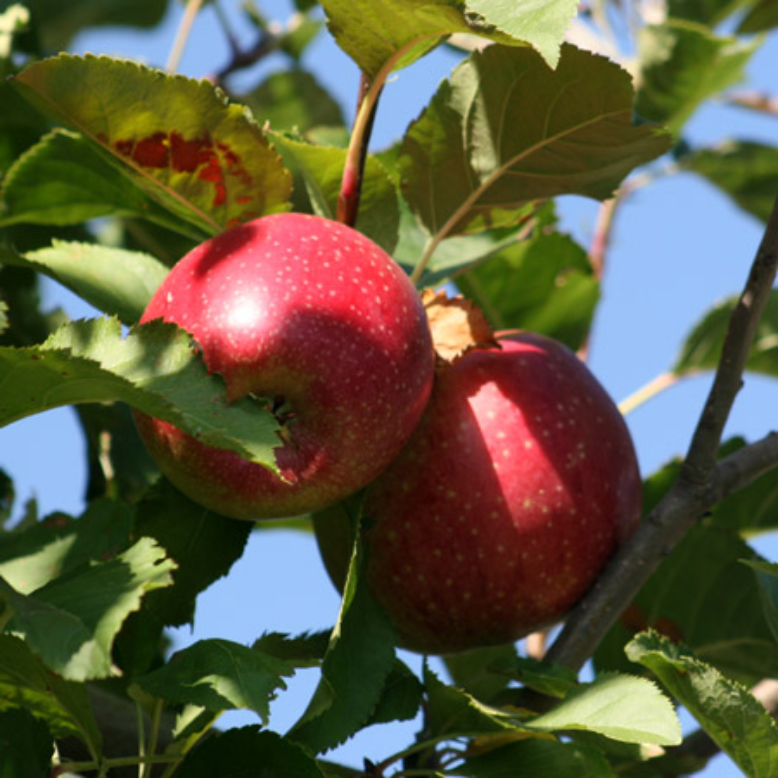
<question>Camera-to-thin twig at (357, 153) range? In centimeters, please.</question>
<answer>46.0 cm</answer>
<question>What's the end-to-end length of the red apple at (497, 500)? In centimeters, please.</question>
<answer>8.0 cm</answer>
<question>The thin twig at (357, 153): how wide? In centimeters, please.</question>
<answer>0.4 cm</answer>
